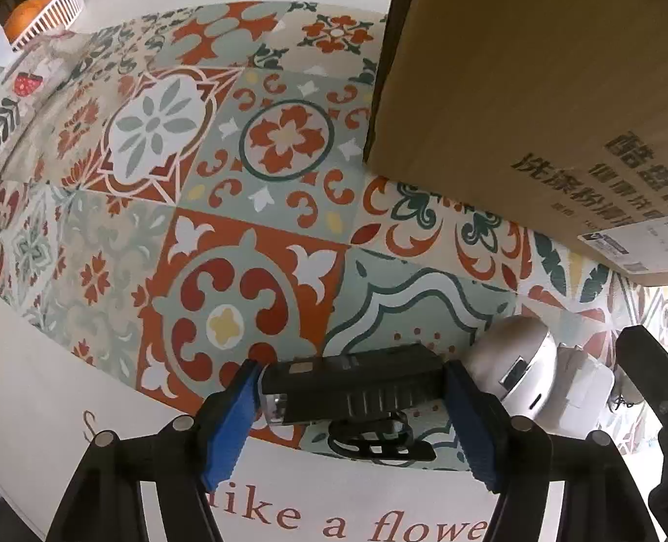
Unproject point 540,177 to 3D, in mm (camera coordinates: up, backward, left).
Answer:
(37, -90, -77)

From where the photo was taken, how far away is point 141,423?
125 millimetres

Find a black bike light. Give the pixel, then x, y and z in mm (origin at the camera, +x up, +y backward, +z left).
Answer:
[355,384], at (-42, -105, -8)

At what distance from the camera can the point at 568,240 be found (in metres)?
0.13

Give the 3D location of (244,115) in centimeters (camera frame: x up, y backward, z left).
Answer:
(9.0, -15.0, 5.2)

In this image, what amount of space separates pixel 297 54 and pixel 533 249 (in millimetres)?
189

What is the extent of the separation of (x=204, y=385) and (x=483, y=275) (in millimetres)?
150

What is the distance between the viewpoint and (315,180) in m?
0.14

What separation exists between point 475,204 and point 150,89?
0.738ft

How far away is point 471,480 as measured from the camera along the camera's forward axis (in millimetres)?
123

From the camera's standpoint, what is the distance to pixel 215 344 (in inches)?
5.22

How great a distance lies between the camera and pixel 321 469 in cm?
12.5

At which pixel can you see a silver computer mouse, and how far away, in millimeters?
[515,360], 105 millimeters

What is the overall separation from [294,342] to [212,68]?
183 millimetres

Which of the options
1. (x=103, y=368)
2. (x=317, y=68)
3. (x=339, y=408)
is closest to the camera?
(x=339, y=408)

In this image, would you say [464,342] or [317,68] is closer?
[464,342]

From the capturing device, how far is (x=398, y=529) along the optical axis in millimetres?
119

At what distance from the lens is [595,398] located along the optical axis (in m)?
0.10

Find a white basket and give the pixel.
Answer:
[57,9]

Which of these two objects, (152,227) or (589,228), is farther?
(152,227)
